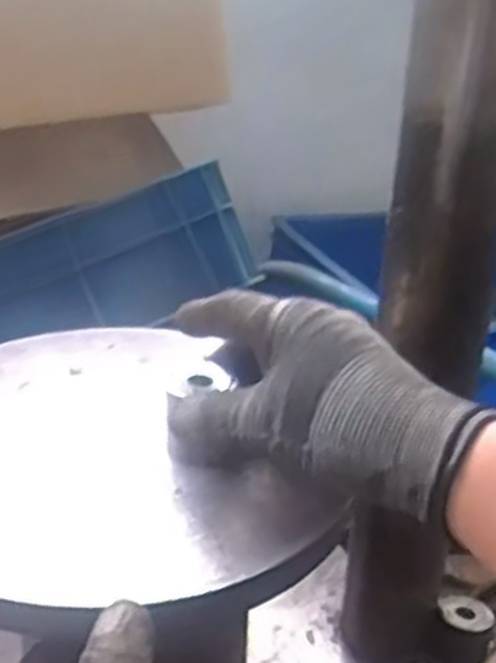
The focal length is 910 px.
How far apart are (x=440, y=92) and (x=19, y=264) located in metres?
0.373

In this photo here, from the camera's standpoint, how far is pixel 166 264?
744 millimetres

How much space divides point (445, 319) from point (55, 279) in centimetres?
33.4

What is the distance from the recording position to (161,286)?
74.2 centimetres

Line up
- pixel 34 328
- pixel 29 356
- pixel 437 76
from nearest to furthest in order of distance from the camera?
1. pixel 437 76
2. pixel 29 356
3. pixel 34 328

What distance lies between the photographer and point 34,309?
0.712m

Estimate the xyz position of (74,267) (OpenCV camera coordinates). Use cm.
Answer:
(-13.9, -5.1, 72.1)

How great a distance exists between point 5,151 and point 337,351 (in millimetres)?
443

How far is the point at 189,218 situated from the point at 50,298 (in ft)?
0.435

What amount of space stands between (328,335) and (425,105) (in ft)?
0.466

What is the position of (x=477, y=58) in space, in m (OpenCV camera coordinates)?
(0.111, -0.132, 0.451)

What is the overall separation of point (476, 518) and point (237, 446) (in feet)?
0.360

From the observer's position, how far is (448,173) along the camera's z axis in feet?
1.568

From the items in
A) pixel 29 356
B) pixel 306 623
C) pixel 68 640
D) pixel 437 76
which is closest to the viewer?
pixel 68 640

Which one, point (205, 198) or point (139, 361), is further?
point (205, 198)

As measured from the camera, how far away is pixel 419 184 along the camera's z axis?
0.488 metres

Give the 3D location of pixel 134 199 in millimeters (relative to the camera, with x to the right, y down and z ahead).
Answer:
(-94, -109, 745)

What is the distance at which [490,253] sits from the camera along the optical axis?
50.5 cm

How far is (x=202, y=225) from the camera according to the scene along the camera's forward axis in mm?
752

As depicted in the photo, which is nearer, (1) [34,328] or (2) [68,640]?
(2) [68,640]

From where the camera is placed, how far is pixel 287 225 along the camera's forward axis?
1013mm

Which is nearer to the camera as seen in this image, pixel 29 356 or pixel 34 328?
pixel 29 356

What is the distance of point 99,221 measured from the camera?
731mm
